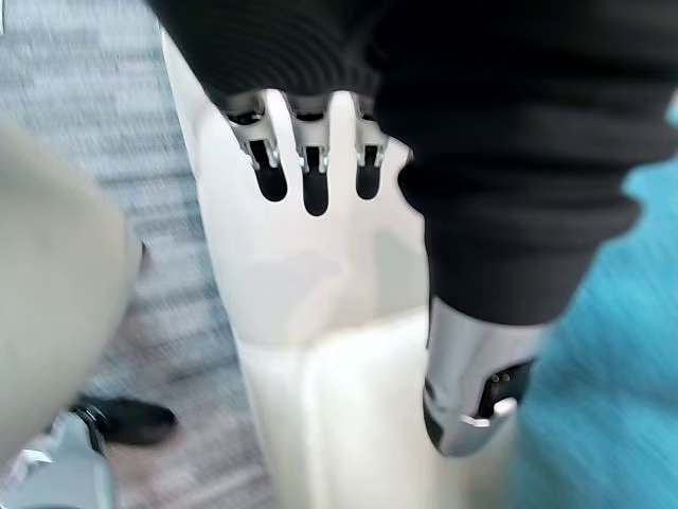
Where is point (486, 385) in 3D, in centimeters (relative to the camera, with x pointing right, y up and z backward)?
(3.2, -2.9, -7.6)

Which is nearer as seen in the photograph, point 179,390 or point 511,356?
point 511,356

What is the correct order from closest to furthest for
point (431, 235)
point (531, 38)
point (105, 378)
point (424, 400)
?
point (531, 38) → point (431, 235) → point (424, 400) → point (105, 378)

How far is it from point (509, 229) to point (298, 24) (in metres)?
0.054

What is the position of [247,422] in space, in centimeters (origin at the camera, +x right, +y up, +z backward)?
(-18.6, -29.1, -58.7)

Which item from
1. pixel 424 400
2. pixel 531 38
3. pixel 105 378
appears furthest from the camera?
pixel 105 378

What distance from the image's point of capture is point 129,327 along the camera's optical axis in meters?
0.529

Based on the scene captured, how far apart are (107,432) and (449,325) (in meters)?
0.609

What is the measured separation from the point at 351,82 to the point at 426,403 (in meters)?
0.083

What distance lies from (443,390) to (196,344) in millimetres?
584

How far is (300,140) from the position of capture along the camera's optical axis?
0.437 ft

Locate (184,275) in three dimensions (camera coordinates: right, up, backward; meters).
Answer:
(-0.290, -0.022, -0.568)

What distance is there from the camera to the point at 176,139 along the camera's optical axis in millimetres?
570

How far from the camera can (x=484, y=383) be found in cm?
7.6

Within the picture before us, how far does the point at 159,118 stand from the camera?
1.842ft

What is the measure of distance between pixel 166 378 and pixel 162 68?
533 mm

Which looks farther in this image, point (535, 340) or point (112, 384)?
point (112, 384)

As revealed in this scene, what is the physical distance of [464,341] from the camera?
0.235 ft

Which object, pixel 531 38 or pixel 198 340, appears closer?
pixel 531 38

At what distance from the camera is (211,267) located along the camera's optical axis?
58.8 cm

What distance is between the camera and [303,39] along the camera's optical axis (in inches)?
2.48

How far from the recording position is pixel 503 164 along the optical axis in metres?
0.054

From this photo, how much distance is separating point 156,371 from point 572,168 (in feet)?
2.084
